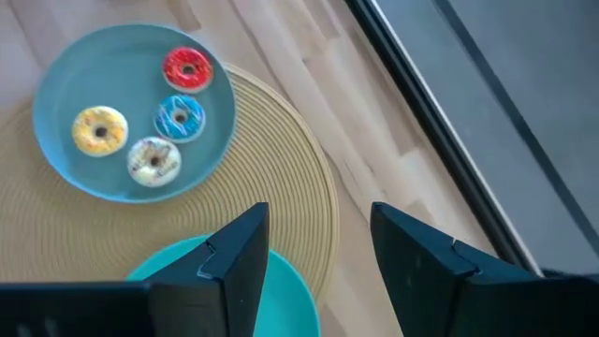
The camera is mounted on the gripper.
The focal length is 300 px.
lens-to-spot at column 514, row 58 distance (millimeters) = 1540
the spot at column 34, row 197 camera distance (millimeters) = 285
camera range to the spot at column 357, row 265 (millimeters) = 339
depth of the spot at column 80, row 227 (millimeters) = 289
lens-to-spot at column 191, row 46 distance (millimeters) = 325
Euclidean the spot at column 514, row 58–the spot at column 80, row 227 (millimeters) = 1919
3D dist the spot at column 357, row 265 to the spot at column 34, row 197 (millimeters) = 331
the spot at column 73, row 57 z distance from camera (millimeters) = 303
